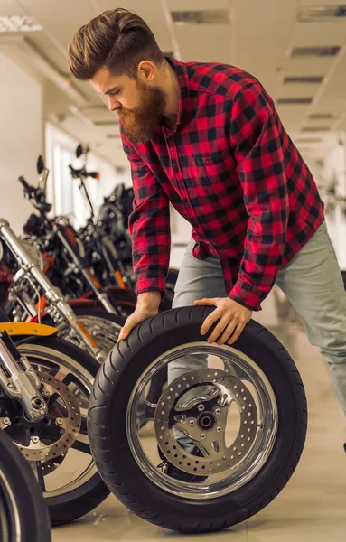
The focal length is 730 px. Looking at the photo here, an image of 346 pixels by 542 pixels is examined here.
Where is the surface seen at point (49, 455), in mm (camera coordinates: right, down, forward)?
(-377, 563, 2227)

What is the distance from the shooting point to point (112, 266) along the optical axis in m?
4.83

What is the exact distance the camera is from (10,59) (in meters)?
10.5

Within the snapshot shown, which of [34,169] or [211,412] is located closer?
[211,412]

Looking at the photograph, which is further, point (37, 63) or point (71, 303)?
point (37, 63)

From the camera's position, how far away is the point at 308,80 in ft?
39.8

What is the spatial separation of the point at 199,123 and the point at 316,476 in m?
1.45

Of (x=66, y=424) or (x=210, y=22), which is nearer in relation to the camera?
(x=66, y=424)

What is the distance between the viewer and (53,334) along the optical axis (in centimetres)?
236

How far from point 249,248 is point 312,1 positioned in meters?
6.85

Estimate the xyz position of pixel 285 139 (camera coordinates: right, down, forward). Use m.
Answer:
(0.33, -0.39, 2.18)

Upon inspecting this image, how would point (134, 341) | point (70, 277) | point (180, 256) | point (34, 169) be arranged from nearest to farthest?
1. point (134, 341)
2. point (70, 277)
3. point (34, 169)
4. point (180, 256)

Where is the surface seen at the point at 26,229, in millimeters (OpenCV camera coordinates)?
(-855, -240, 4270)

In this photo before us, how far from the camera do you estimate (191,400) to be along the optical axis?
2152mm

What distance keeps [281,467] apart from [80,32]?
1.36 metres

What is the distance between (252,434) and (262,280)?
474 mm

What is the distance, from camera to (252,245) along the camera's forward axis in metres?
2.05

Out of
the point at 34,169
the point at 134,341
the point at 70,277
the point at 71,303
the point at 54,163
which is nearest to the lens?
the point at 134,341

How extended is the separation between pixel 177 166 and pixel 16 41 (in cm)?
830

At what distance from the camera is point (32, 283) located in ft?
9.45

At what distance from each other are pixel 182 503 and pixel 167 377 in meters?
0.39

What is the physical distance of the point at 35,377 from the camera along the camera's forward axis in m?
2.16

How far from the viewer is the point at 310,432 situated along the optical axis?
3.41m
